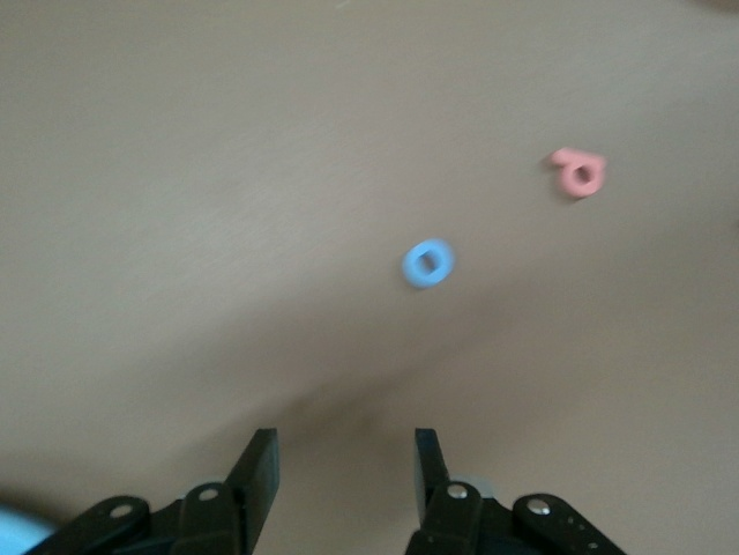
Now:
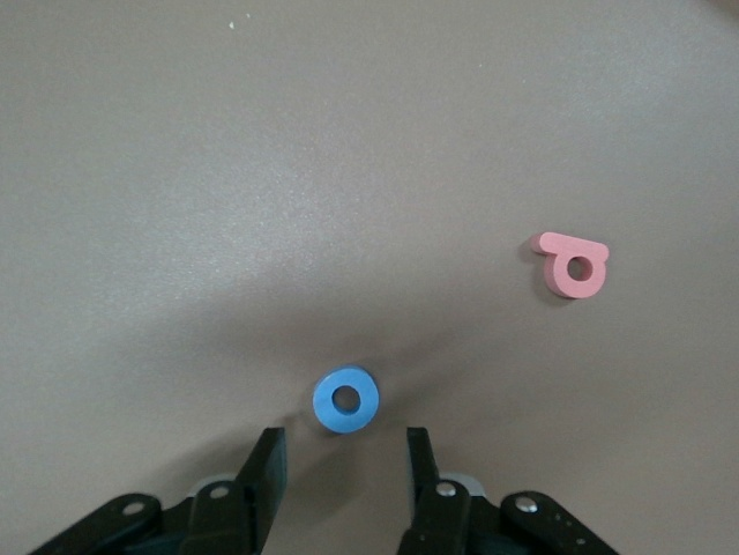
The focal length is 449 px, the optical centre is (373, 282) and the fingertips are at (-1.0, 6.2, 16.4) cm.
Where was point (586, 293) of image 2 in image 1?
[590, 191]
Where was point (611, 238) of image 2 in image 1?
[608, 150]
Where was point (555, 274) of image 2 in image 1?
[567, 181]
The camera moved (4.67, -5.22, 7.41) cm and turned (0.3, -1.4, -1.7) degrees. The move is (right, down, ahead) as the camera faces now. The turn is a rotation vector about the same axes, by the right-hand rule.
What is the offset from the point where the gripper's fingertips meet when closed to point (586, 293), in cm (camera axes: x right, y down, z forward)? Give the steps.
Same point in image 1: (590, 191)
Lens distortion: small
With the camera's turn undone = (590, 191) rotated by (-0.3, 1.4, 1.7) degrees = (606, 199)
Parallax in y = 199 - 293 = -94 px
Pixels from centre = 199 - 282 = -83 px
Depth = (focal length × move down - pixels from centre × move ahead) / parallax = (449 × (-5.22) - (-83) × 7.41) / (-94) = (-2343.78 - (-615.03)) / (-94) = -1728.75 / (-94) = 18.4 cm
Right of the camera = (x - centre x) × depth / focal length = (586 - 373) × 18.4 / 449 = 8.7 cm
Down from the camera = (y - centre y) × depth / focal length = (293 - 282) × 18.4 / 449 = 0.5 cm
Offset = (right, down, depth) - fingertips = (8.7, 0.5, 18.4) - (-1.0, 6.2, 16.4) = (9.7, -5.7, 2.0) cm
Between the fingers? no
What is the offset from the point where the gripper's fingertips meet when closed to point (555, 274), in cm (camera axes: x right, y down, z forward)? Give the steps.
Same point in image 1: (567, 181)
Lens distortion: small
With the camera's turn undone = (567, 181) rotated by (-0.3, 1.4, 1.7) degrees = (583, 188)
Parallax in y = 188 - 274 = -86 px
Pixels from centre = 188 - 282 = -94 px
Depth = (focal length × move down - pixels from centre × move ahead) / parallax = (449 × (-5.22) - (-94) × 7.41) / (-86) = (-2343.78 - (-696.54)) / (-86) = -1647.24 / (-86) = 19.2 cm
Right of the camera = (x - centre x) × depth / focal length = (555 - 373) × 19.2 / 449 = 7.8 cm
Down from the camera = (y - centre y) × depth / focal length = (274 - 282) × 19.2 / 449 = -0.3 cm
Offset = (right, down, depth) - fingertips = (7.8, -0.3, 19.2) - (-1.0, 6.2, 16.4) = (8.8, -6.5, 2.8) cm
Between the fingers? no
